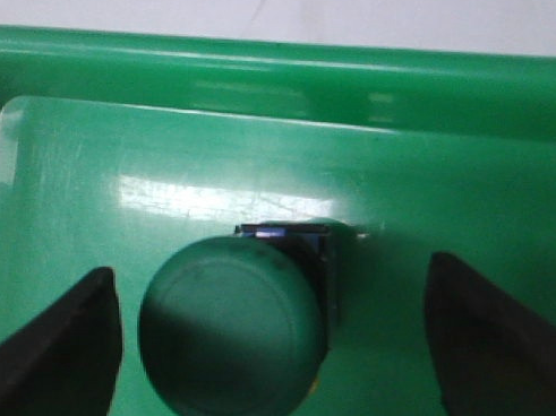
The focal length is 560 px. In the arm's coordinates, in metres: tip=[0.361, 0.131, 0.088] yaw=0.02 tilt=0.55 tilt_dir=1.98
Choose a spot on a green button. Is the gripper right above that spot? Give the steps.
Green button: at (232, 332)
Going straight down, the gripper lands at: (280, 303)
Gap right in the image ≈ -0.008 m
Gap up in the image ≈ -0.005 m
Image right, in the arm's axes = (cos(yaw), sin(yaw)) = (cos(0.02), sin(0.02)) = (1.000, 0.020)
Image up, in the arm's axes = (-sin(yaw), cos(yaw)) = (-0.020, 1.000)
Move = gap right * image right + gap up * image up = -0.008 * (1.000, 0.020) + (-0.005) * (-0.020, 1.000) = (-0.008, -0.005) m
New position = tip + move = (0.361, 0.131) + (-0.008, -0.005) = (0.353, 0.126) m
Distance to move = sqrt((-0.008)^2 + (-0.005)^2) = 0.009 m
Lined up (within 0.02 m)? 0.009 < 0.02, so yes
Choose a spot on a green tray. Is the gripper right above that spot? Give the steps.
Green tray: at (131, 146)
Going straight down, the gripper lands at: (280, 303)
Gap right in the image ≈ -0.069 m
Gap up in the image ≈ 0.046 m
Image right, in the arm's axes = (cos(yaw), sin(yaw)) = (cos(0.02), sin(0.02)) = (1.000, 0.020)
Image up, in the arm's axes = (-sin(yaw), cos(yaw)) = (-0.020, 1.000)
Move = gap right * image right + gap up * image up = -0.069 * (1.000, 0.020) + 0.046 * (-0.020, 1.000) = (-0.070, 0.045) m
New position = tip + move = (0.361, 0.131) + (-0.070, 0.045) = (0.291, 0.176) m
Distance to move = sqrt((-0.070)^2 + 0.045^2) = 0.083 m
Lined up (within 0.02 m)? 0.083 >= 0.02, so no
